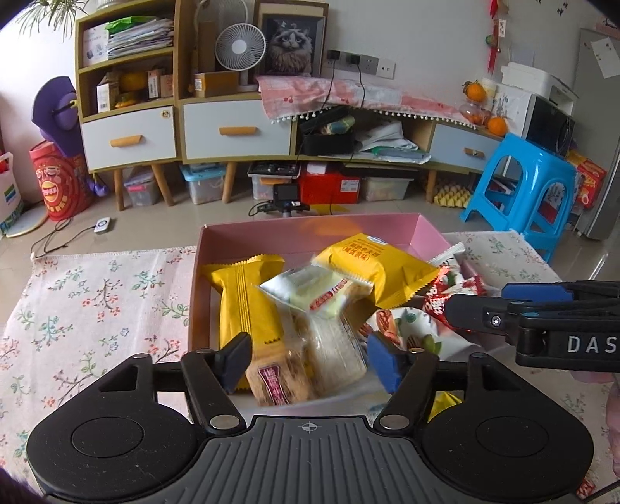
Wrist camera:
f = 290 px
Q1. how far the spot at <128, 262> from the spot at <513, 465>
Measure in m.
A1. roughly 0.355 m

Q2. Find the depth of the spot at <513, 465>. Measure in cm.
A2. I'd estimate 3.7 cm.

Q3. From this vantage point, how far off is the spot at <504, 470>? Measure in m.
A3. Close to 0.037 m.

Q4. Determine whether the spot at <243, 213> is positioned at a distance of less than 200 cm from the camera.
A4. yep

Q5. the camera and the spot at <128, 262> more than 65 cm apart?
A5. nope

